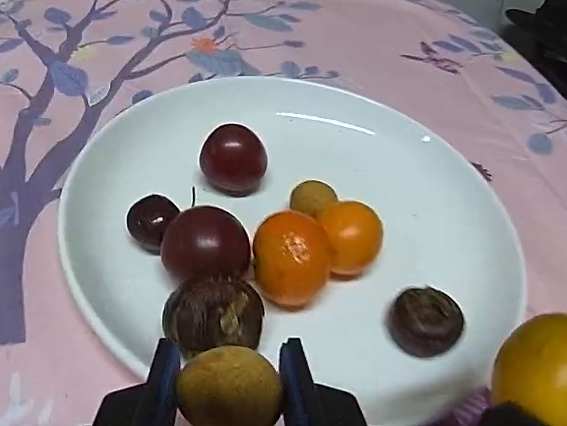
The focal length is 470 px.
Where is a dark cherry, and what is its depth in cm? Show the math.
Pixel: (151, 220)
Opposite edges: (137, 244), (163, 196)
Apparent span = sqrt((163 - 137)^2 + (244 - 196)^2) = 55 px
Actual span ≈ 2.7 cm
Distance = focal length * actual span / apparent span = 470 * 2.7 / 55 = 23.1 cm
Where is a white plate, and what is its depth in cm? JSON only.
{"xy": [423, 166], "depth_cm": 29.5}
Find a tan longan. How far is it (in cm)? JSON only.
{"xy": [231, 393], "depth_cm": 10.5}
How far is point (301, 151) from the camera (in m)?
0.306
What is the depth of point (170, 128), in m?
0.292
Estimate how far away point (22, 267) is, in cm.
23.2
